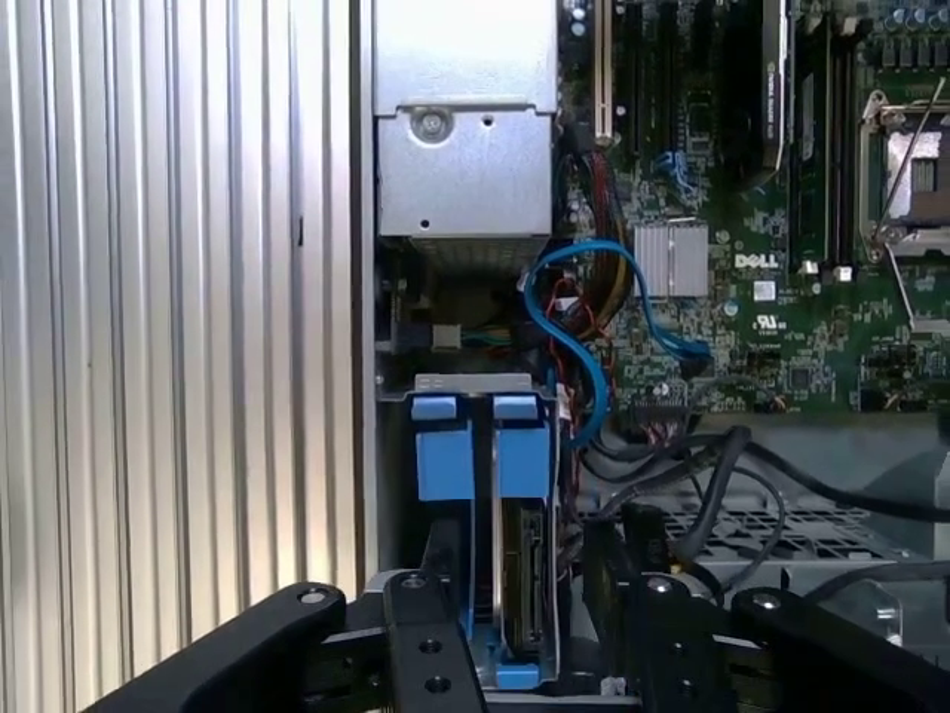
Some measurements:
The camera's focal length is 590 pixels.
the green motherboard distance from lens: 14.0 in.
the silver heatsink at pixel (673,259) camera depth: 13.7 in.
